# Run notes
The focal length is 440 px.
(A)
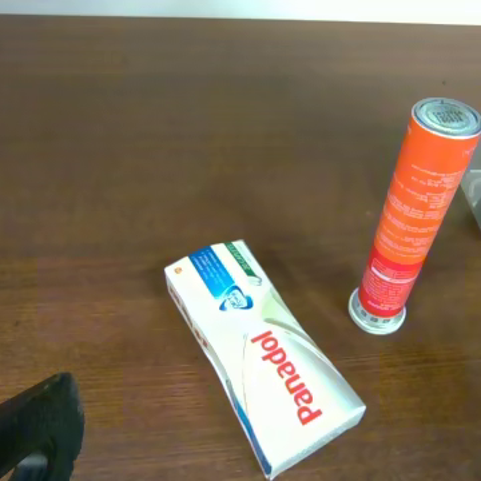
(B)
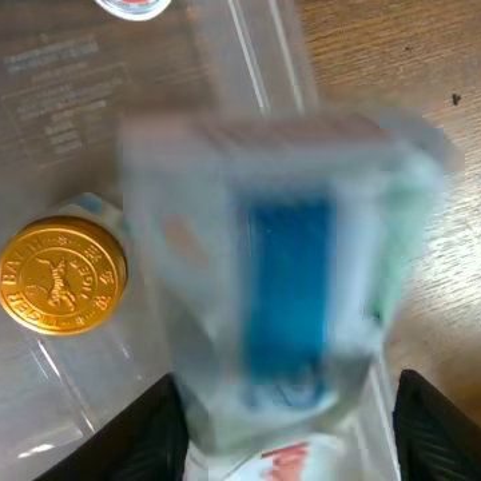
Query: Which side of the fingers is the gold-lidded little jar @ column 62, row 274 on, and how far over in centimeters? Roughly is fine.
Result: 7 cm left
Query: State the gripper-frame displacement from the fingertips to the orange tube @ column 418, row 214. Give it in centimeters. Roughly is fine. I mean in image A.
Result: 5 cm right / 0 cm up / 10 cm forward
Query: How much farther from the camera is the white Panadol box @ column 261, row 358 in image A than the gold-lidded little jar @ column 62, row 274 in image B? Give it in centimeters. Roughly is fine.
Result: 7 cm
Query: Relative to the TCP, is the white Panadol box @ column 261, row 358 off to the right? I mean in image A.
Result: Nope
